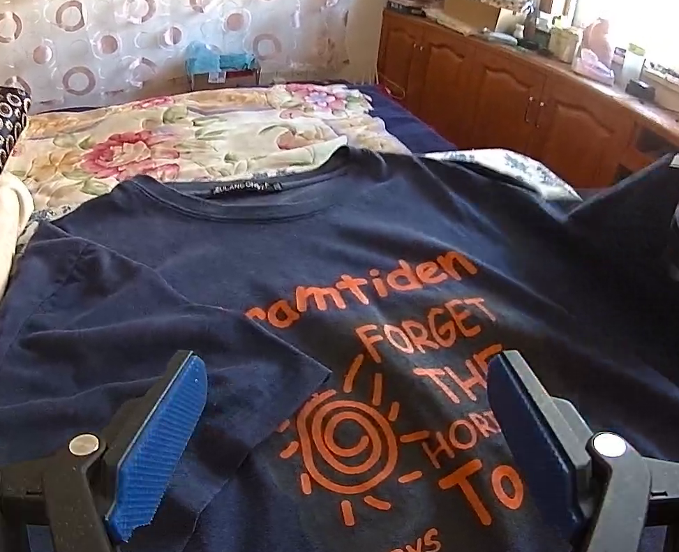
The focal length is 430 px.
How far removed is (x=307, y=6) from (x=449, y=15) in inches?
26.78

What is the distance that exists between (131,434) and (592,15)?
209.0cm

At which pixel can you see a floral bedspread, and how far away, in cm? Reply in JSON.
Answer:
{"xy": [189, 142], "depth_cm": 102.0}

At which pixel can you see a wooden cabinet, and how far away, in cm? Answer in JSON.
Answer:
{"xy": [531, 107], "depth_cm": 137.3}

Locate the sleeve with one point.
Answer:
[629,212]

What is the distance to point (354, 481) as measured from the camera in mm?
181

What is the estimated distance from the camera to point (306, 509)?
0.169 metres

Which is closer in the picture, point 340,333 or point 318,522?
point 318,522

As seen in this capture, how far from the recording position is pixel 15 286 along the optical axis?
0.229 metres

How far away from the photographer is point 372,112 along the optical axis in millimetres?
1290

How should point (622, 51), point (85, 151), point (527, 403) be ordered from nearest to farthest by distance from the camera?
point (527, 403) → point (85, 151) → point (622, 51)

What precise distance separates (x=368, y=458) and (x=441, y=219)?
0.705 feet

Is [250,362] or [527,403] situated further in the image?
[250,362]

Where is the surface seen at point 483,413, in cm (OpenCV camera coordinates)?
(7.3, 7.1, 20.5)

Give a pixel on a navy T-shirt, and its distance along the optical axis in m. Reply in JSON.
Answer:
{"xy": [391, 268], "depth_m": 0.297}

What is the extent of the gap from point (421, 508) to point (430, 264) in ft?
0.572

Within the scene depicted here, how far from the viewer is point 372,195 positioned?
1.190 ft

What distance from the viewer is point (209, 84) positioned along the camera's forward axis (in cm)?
164.7

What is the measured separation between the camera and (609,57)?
1231mm

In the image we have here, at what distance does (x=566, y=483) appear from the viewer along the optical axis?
0.064m

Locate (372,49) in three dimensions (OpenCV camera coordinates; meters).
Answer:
(0.173, -1.195, 2.065)
